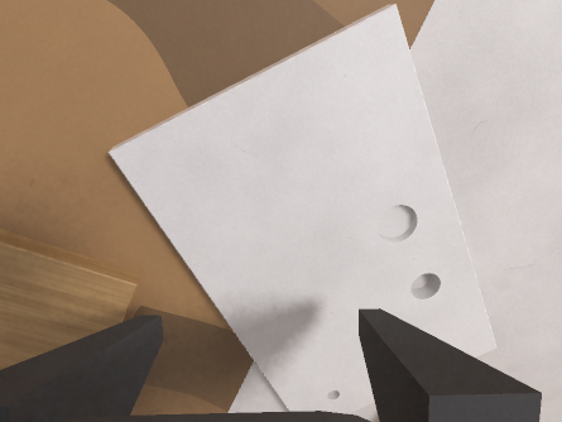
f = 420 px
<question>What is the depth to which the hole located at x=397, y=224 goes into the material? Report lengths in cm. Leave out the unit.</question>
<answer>0.4</answer>
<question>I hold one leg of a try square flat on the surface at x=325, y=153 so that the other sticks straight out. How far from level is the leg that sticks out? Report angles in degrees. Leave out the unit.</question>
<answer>90</answer>
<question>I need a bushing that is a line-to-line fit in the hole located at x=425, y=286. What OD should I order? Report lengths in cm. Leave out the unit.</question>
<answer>1.3</answer>
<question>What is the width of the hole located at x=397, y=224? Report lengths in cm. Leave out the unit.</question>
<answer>1.6</answer>
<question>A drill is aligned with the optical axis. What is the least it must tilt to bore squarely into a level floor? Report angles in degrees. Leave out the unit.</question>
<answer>24</answer>
